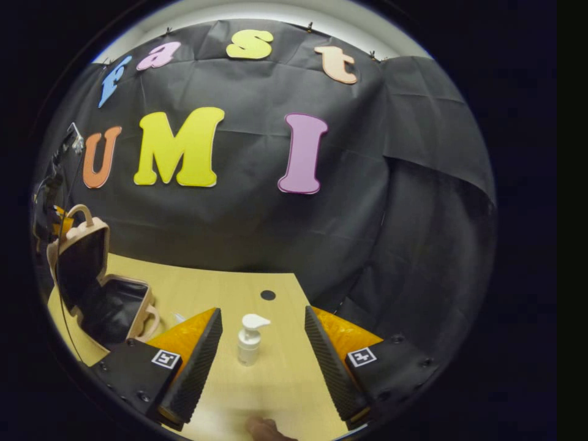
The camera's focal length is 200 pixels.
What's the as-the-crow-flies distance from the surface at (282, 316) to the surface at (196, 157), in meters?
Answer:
roughly 0.634m
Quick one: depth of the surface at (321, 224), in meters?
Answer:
roughly 0.749m
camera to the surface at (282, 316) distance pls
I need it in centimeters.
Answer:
roughly 52.3cm
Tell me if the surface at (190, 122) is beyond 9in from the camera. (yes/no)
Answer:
yes
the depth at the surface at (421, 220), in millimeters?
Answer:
roughly 653mm
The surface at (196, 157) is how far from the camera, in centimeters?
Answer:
roughly 53.0cm
